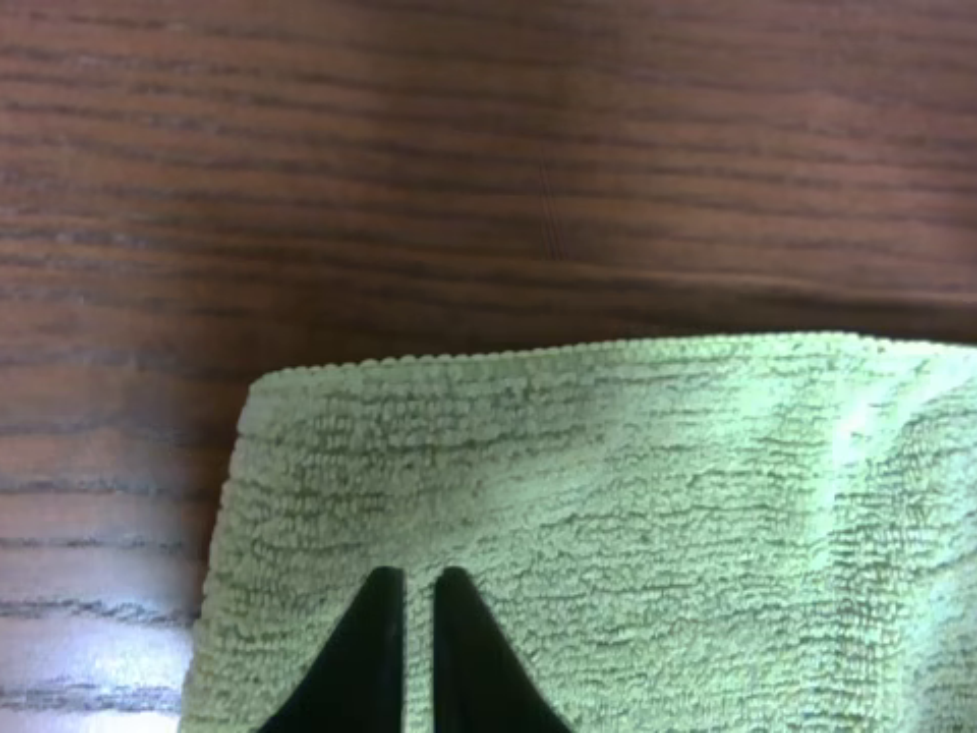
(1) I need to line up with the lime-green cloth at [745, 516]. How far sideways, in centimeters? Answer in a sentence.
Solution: The side-to-side move that centers the gripper on the lime-green cloth at [745, 516] is 6.7 centimeters to the right.
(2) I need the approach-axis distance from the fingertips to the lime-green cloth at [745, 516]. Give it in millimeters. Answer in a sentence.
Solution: The gripper's remaining advance to be level with the lime-green cloth at [745, 516] is 34 millimeters.
